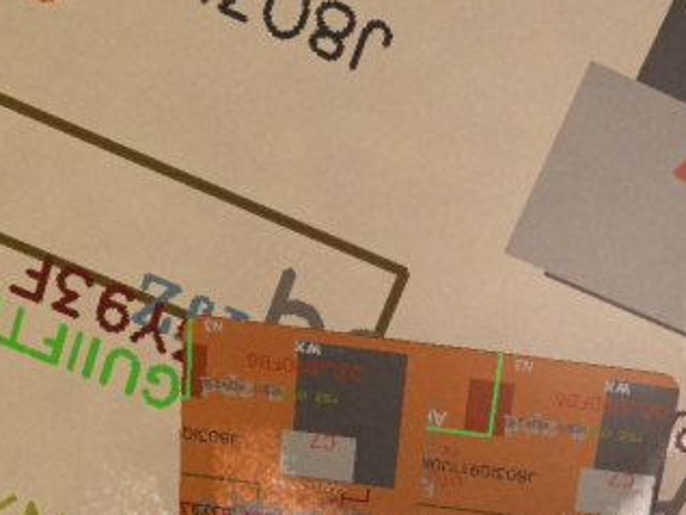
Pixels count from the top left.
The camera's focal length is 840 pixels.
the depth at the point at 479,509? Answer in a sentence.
I'd estimate 14.6 cm.

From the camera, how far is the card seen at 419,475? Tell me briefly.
Approximately 14.7 cm.

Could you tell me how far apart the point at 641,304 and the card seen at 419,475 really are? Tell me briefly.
Around 4.9 cm.

